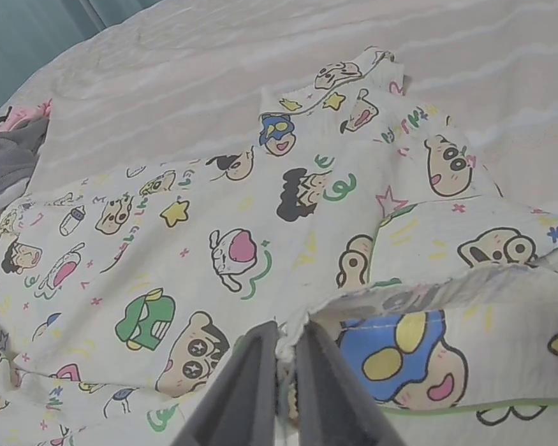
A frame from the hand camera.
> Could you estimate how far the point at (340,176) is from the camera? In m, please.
0.201 m.
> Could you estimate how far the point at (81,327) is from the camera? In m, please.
That's 0.235 m.
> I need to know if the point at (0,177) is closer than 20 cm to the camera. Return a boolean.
false
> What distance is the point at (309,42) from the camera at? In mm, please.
Approximately 373 mm.
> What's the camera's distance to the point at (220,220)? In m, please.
Estimated at 0.257 m.
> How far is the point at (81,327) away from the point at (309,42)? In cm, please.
About 39.0 cm, straight-line.
